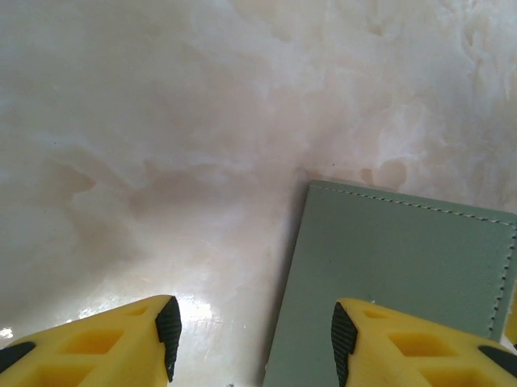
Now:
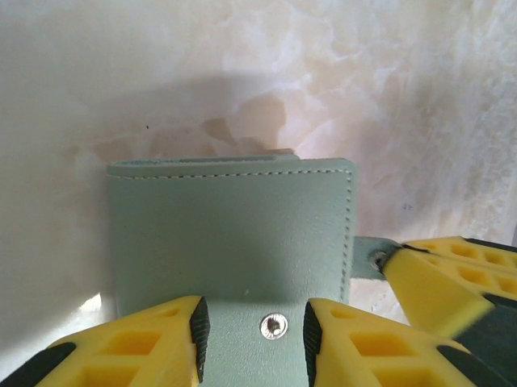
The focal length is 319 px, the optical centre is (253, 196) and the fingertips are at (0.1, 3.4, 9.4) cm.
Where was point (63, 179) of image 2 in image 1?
[287, 184]
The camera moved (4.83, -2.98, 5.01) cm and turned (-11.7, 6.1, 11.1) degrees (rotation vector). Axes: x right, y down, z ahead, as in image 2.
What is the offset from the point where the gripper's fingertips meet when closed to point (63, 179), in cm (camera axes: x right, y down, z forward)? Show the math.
In image 1: (287, 184)
Lens distortion: small
Without the rotation = (287, 184) rotated by (11.7, -6.1, -11.1) degrees = (244, 115)
Shift in x = 244 − 63 = 181 px
Pixels from centre = 244 − 253 = -9 px
Depth = (focal length × move right − pixels from centre × move ahead) / shift = (319 × 4.83 − (-9) × 5.01) / 181 = (1540.77 − (-45.09)) / 181 = 1585.86 / 181 = 8.8 cm
Right of the camera = (x − centre x) × depth / focal length = (63 − 253) × 8.8 / 319 = -5.2 cm
Down from the camera = (y − centre y) × depth / focal length = (179 − 196) × 8.8 / 319 = -0.5 cm
Offset = (right, down, depth) − fingertips = (-5.2, -0.5, 8.8) − (0.1, 3.4, 9.4) = (-5.3, -3.9, -0.6) cm
Would closing now pinch that exact spot? no
